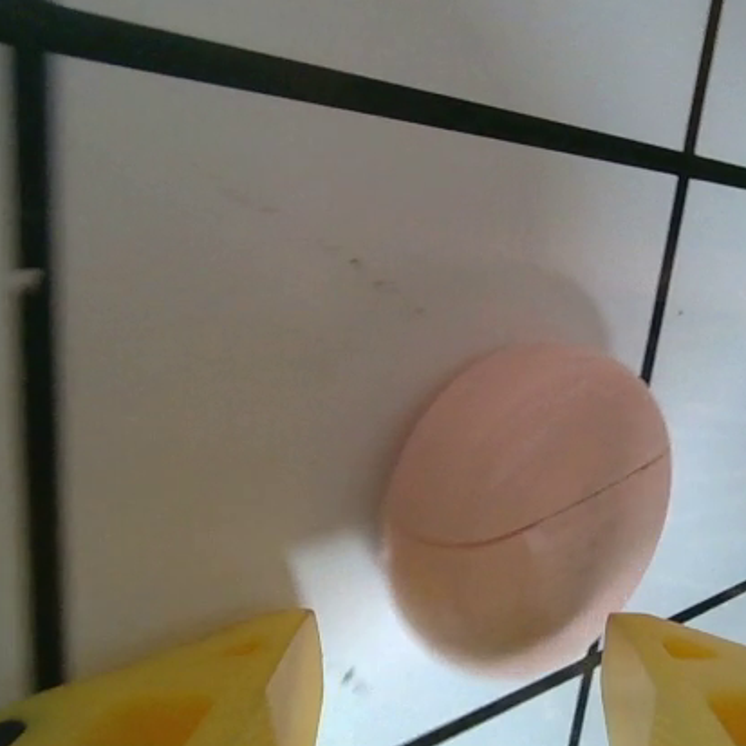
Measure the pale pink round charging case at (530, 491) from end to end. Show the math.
Real span ≈ 4.5 cm
Endpoints: (462, 663), (587, 351)
Apparent span = √((587 - 462)² + (663 - 351)²) = 336 px
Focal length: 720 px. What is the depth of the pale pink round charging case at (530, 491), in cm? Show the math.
Distance from the camera = focal length · real span / apparent span = 720 · 4.5 / 336 = 9.6 cm
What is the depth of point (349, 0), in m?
0.08
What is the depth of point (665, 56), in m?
0.11
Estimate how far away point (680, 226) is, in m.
0.13
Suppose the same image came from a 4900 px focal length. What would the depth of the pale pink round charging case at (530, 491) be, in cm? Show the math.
Distance from the camera = focal length · real span / apparent span = 4900 · 4.5 / 336 = 65.6 cm
